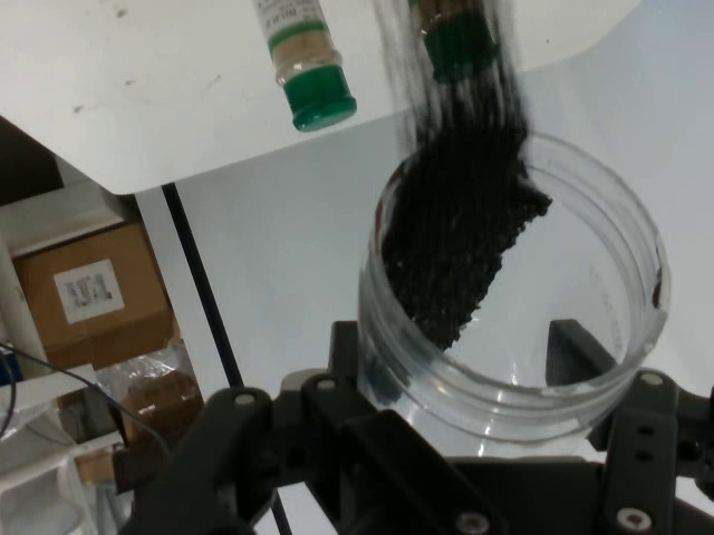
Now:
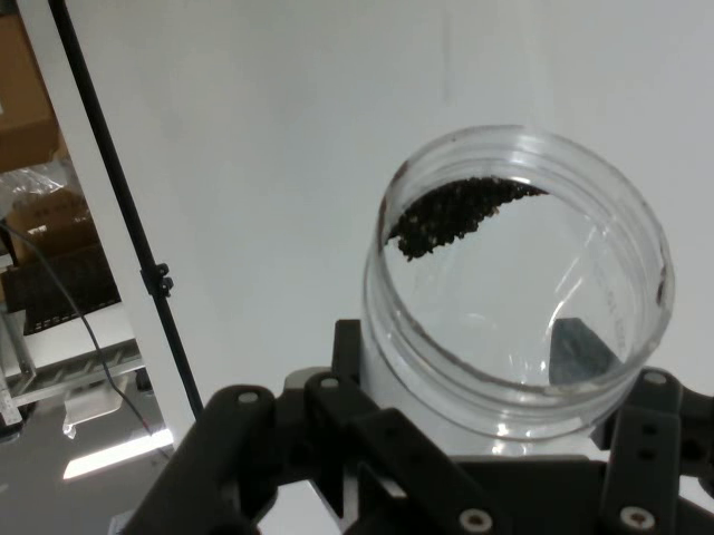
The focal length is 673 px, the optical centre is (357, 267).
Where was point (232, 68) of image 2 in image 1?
[326, 252]
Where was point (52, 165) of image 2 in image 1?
[166, 350]
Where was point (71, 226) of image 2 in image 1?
[178, 403]
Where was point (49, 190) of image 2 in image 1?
[162, 373]
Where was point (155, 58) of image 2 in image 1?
[258, 249]
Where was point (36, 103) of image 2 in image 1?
[153, 296]
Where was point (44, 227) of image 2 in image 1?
[152, 407]
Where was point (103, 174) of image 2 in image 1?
[212, 357]
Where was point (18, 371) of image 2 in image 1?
out of view
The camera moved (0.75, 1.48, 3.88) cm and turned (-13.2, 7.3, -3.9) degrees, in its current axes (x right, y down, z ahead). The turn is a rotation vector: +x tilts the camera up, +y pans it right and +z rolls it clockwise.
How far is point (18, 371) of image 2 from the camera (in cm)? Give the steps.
Match in image 1: out of view, so can't triangulate
Depth: about 335.6 cm
